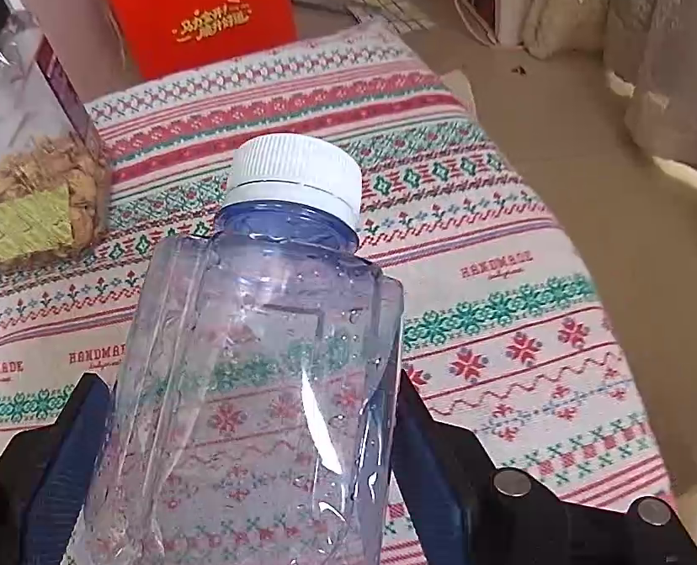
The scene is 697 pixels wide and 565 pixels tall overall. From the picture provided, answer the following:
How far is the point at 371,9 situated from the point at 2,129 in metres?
0.847

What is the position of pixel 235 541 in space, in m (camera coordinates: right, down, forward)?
(-0.018, 0.046, 0.082)

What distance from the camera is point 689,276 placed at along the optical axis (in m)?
0.537

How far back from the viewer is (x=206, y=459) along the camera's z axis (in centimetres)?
8.7

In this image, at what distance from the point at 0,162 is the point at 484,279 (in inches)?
10.17

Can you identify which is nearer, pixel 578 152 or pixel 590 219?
pixel 590 219

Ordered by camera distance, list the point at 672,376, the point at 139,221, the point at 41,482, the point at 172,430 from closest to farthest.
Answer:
1. the point at 41,482
2. the point at 172,430
3. the point at 139,221
4. the point at 672,376

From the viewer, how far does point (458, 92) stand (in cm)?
73.7

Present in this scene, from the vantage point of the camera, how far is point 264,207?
0.348 feet

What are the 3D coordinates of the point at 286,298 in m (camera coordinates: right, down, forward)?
(-0.012, 0.003, 0.101)

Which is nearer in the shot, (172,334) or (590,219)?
(172,334)

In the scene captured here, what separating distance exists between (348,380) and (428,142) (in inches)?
9.41

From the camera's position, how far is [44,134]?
0.233m

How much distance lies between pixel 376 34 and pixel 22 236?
30.9 centimetres

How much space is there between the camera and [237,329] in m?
0.097

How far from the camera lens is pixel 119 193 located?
310 mm

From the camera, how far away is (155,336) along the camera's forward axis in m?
0.097
